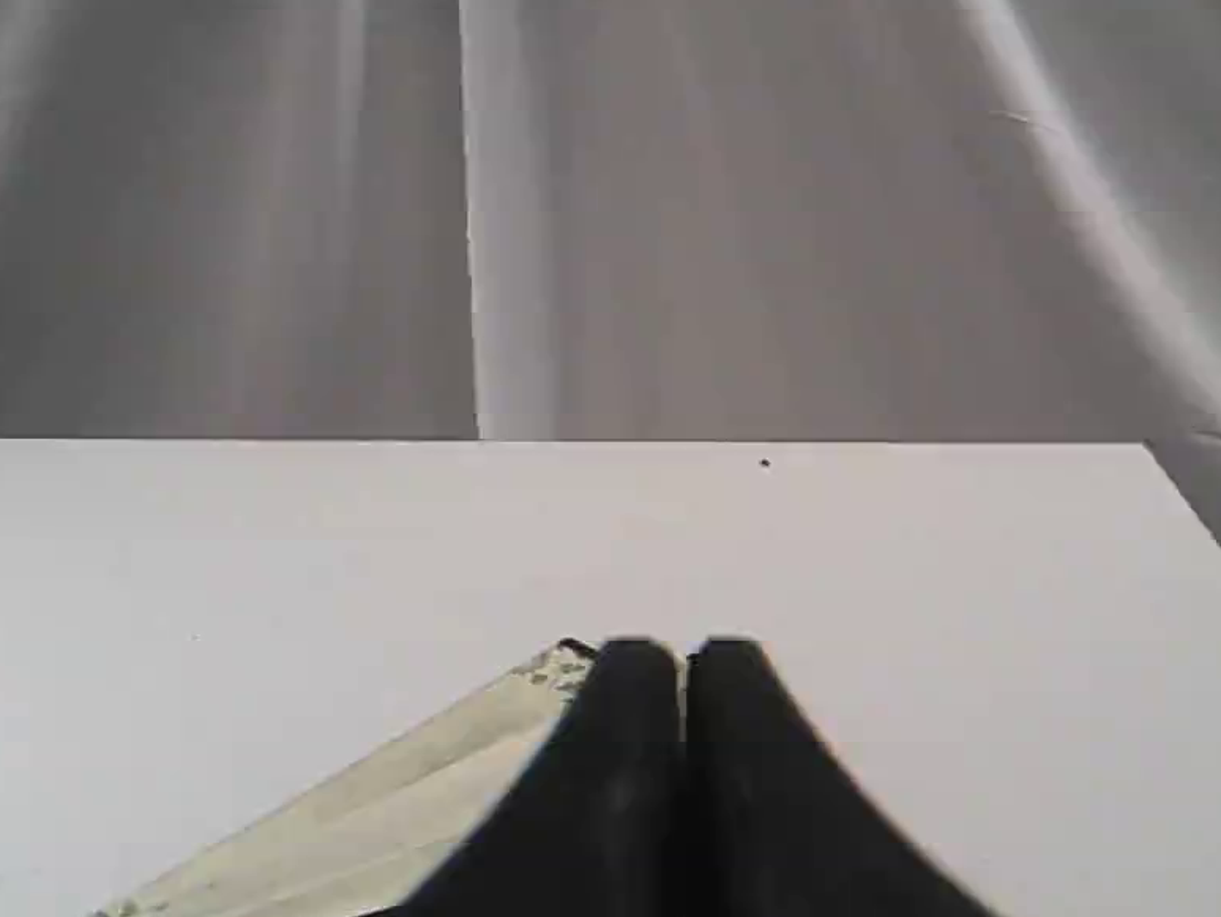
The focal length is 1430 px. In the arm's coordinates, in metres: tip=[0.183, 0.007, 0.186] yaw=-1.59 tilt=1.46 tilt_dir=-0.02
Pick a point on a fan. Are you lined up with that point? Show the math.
Fan: pixel (344, 840)
Where the gripper would land if it went straight down: below the image
Error right in the image ≈ -0.094 m
Error up in the image ≈ 0.229 m
Image right, in the arm's axes = (cos(yaw), sin(yaw)) = (cos(-1.59), sin(-1.59)) = (-0.019, -1.000)
Image up, in the arm's axes = (-sin(yaw), cos(yaw)) = (1.000, -0.019)
Move = error right * image right + error up * image up = -0.094 * (-0.019, -1.000) + 0.229 * (1.000, -0.019) = (0.231, 0.090) m
New position = tip + move = (0.183, 0.007) + (0.231, 0.090) = (0.414, 0.097) m
Length of the move = sqrt(0.231^2 + 0.090^2) = 0.248 m
Lined up (within 0.02 m)? 0.248 >= 0.02, so no
